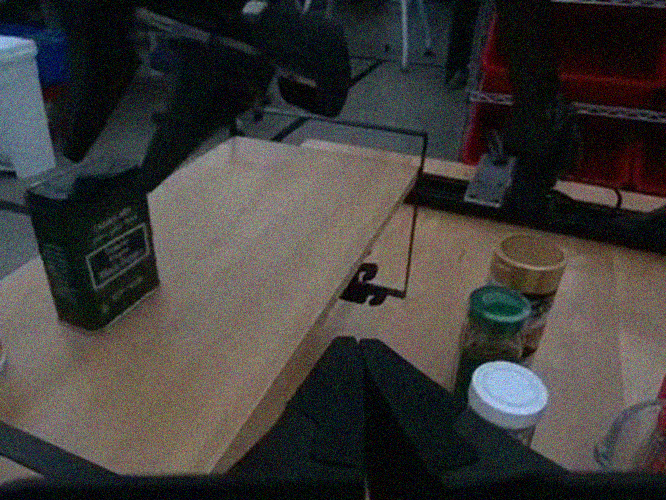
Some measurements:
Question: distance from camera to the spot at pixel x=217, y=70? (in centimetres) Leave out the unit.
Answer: 25

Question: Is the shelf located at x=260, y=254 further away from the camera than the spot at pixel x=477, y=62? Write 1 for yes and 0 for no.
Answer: 0

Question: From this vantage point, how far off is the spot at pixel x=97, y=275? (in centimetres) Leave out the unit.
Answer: 29

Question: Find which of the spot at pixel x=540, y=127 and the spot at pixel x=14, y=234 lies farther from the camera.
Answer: spot at pixel x=14, y=234

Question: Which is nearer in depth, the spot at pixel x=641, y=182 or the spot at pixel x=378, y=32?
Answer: spot at pixel x=641, y=182

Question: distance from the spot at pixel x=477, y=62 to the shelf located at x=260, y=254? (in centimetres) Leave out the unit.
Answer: 173

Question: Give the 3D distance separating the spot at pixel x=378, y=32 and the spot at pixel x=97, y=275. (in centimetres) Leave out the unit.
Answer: 515

